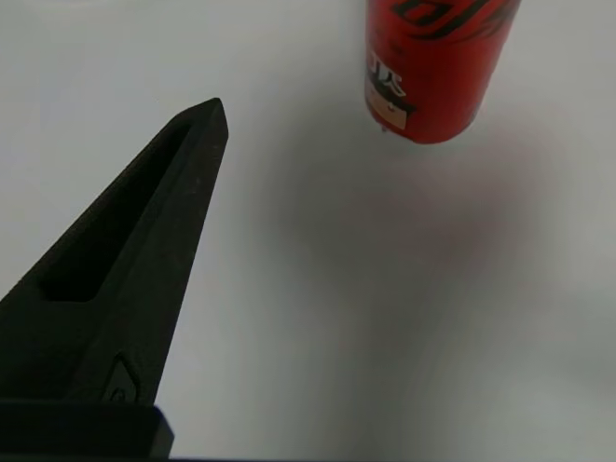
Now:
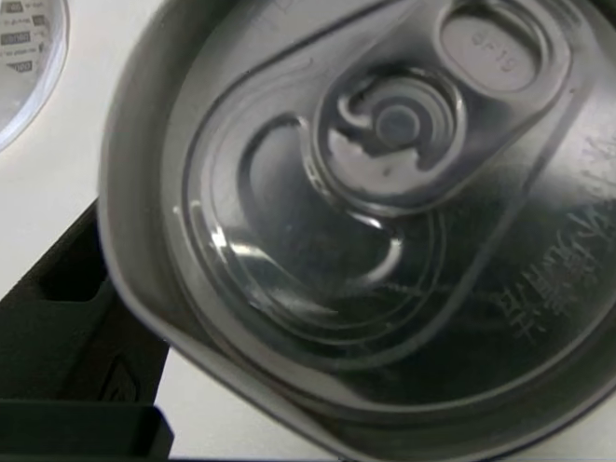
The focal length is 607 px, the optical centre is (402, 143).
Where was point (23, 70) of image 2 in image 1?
out of view
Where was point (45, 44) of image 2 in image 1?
out of view
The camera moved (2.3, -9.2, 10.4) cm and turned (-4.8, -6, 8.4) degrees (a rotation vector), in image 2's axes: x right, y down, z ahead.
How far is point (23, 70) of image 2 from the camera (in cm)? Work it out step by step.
Same point in image 1: out of view, so can't triangulate
Depth ≈ 22.0 cm
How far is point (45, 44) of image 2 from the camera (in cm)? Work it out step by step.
Same point in image 1: out of view, so can't triangulate
Depth ≈ 23.0 cm
